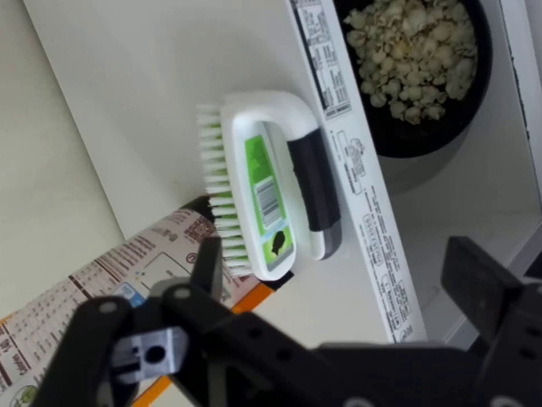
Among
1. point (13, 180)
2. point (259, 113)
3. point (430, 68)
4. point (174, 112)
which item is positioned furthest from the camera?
point (13, 180)

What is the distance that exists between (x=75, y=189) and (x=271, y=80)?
1.150 feet

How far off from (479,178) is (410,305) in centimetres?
23.5

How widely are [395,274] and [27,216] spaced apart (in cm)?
39.7

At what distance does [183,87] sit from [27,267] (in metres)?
0.310

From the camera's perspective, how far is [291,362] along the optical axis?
8.2 cm

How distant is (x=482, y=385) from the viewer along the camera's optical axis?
0.075m

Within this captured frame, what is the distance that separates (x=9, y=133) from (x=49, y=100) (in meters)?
0.056

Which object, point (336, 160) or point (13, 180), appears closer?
point (336, 160)

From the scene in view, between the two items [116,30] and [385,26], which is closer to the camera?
[116,30]

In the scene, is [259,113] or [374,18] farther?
[374,18]

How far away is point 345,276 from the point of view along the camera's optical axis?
8.70 inches

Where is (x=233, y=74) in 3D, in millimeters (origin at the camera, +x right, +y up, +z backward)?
(-21, 70, -225)

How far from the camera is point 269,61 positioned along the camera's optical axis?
20.3cm

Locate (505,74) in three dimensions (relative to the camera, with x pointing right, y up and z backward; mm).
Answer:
(200, 110, -364)

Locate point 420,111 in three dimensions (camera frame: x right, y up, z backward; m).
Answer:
(0.148, 0.091, -0.417)

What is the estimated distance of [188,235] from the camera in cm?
26.6

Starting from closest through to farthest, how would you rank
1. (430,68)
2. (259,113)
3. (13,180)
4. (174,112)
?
(259,113) → (174,112) → (430,68) → (13,180)

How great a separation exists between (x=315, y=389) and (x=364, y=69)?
0.407 metres

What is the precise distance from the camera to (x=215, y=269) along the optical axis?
135 mm

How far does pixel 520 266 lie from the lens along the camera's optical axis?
338 millimetres

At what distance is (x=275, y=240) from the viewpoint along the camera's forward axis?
0.202 meters

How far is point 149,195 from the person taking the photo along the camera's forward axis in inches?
14.60
